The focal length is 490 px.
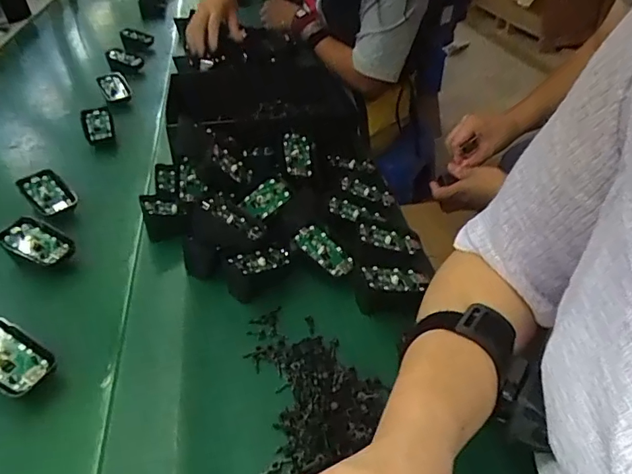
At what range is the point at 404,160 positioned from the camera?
1191 mm

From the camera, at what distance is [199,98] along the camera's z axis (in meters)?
0.812

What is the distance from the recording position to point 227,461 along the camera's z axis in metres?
0.331

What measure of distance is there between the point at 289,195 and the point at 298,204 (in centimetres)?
1.4

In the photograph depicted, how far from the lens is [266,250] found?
475mm

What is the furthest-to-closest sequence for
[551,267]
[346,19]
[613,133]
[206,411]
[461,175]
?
1. [346,19]
2. [461,175]
3. [206,411]
4. [551,267]
5. [613,133]

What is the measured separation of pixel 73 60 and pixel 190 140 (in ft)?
3.166

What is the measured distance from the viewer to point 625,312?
18.9cm

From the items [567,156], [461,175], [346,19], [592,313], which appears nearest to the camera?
[592,313]

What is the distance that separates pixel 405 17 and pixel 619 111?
73.9 cm

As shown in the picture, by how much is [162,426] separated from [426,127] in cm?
105.2

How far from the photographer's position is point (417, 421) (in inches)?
8.96

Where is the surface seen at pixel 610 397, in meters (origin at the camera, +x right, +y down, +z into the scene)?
(0.113, 0.062, 0.187)

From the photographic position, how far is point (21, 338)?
1.273 ft

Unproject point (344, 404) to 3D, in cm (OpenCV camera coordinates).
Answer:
(2.1, 12.4, 36.1)

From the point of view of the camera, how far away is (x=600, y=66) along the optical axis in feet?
0.808

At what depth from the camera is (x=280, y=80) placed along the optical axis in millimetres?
888

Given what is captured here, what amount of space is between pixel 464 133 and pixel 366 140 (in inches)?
11.91

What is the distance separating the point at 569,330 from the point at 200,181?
40.2cm

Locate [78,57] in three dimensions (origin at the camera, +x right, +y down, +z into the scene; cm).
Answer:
(-64.1, -48.5, 131.0)

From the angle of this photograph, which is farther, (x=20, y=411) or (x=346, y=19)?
(x=346, y=19)

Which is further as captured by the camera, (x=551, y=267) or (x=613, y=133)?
(x=551, y=267)

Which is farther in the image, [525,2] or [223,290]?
[525,2]
